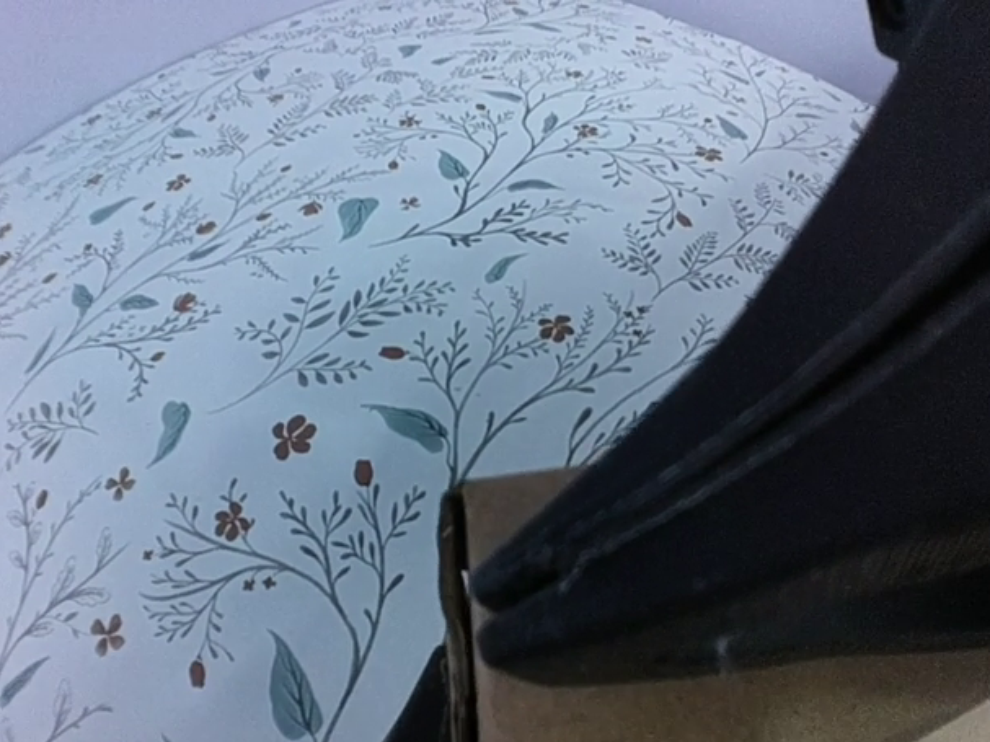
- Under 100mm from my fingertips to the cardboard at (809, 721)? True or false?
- True
